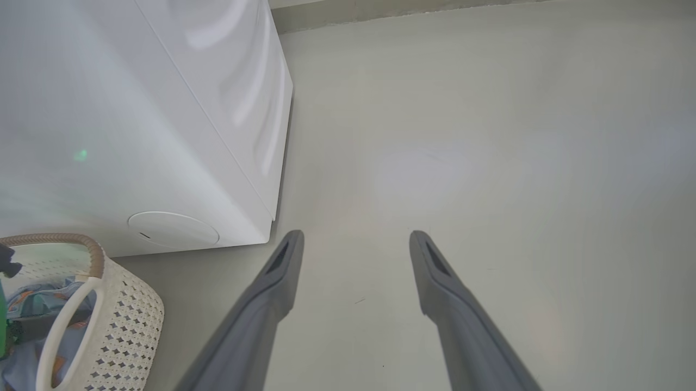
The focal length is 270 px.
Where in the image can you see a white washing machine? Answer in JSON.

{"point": [136, 109]}

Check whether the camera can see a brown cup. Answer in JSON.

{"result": false}

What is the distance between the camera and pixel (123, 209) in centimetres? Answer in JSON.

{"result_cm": 29.4}

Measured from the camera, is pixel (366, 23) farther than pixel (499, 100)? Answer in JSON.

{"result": true}

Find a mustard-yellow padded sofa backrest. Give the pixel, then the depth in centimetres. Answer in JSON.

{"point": null, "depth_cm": null}

